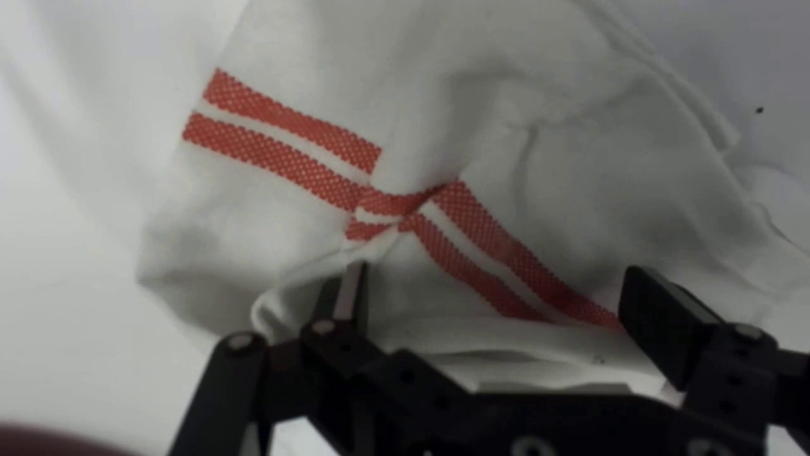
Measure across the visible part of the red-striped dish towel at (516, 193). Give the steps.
Real size: about 18.4 cm
Endpoints: (163, 184), (745, 200)
Size in pixels = sqrt((745 - 163)^2 + (200 - 184)^2) = 582 px
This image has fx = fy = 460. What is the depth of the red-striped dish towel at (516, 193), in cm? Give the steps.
Distance = focal length * real size / size in pixels = 460 * 18.4 / 582 = 14.5 cm
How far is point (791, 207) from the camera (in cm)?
15.6
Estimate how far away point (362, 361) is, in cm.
10.2
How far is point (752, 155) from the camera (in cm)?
15.0
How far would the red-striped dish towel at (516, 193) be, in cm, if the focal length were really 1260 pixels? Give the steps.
Distance = focal length * real size / size in pixels = 1260 * 18.4 / 582 = 39.8 cm
